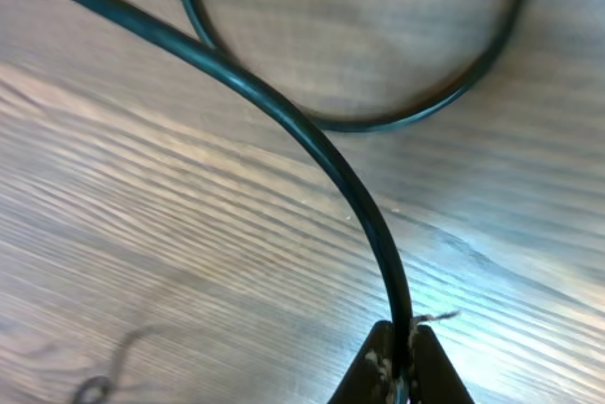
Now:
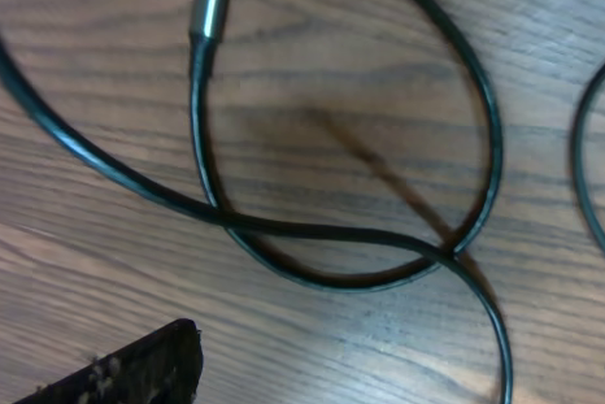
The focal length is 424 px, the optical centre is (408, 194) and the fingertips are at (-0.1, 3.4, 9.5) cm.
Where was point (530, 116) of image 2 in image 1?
out of view
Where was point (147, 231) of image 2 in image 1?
[133, 62]
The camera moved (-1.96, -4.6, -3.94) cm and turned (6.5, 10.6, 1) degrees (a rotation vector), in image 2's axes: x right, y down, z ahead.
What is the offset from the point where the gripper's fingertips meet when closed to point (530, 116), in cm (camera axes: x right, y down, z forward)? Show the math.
Same point in image 1: out of view, so can't triangulate
Estimated depth ≈ 15.5 cm
Right of the camera = (x − centre x) × depth / focal length = (530 − 408) × 15.5 / 424 = 4.5 cm
Down from the camera = (y − centre y) × depth / focal length = (116 − 194) × 15.5 / 424 = -2.9 cm
From the fingertips = (right, down, depth) − fingertips = (4.5, -2.9, 15.5) − (-0.1, 3.4, 9.5) = (4.6, -6.3, 6.0) cm
Would the fingertips close on that exact spot? no
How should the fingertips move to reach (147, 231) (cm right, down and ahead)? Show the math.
Same point in image 1: (133, 62)
Lens distortion: small
Corrected for the turn = (133, 62) rotated by (-6.5, -10.6, -1) degrees = (14, 103)
Parallax in x = 14 − 147 = -133 px
Pixels from centre = 14 − 408 = -394 px
Depth = (focal length × move right − pixels from centre × move ahead) / parallax = (424 × (-1.96) − (-394) × (-3.94)) / (-133) = (-831.04 − 1552.36) / (-133) = -2383.4 / (-133) = 17.9 cm
Right of the camera = (x − centre x) × depth / focal length = (147 − 408) × 17.9 / 424 = -11.0 cm
Down from the camera = (y − centre y) × depth / focal length = (231 − 194) × 17.9 / 424 = 1.6 cm
From the fingertips = (right, down, depth) − fingertips = (-11.0, 1.6, 17.9) − (-0.1, 3.4, 9.5) = (-10.9, -1.8, 8.4) cm
Would the fingertips close on that exact spot? no
